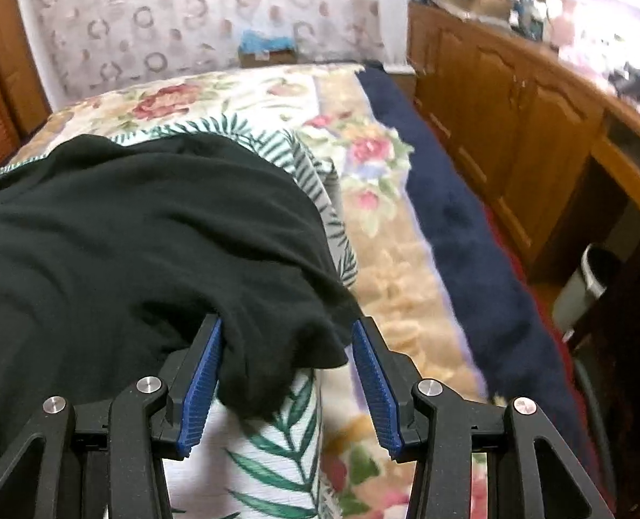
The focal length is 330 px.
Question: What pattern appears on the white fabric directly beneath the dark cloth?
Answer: The white fabric has a pattern of green leaves.

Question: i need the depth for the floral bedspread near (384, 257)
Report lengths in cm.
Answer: 51.6 cm

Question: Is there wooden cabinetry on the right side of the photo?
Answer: Yes, there is wooden cabinetry on the right side.

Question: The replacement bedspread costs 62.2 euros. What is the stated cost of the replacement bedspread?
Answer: 62.2 euros

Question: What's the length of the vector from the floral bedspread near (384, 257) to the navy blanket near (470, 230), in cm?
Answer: 18.2 cm

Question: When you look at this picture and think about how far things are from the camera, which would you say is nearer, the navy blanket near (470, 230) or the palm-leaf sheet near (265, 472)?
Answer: the palm-leaf sheet

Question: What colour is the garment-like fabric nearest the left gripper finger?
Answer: The fabric is black.

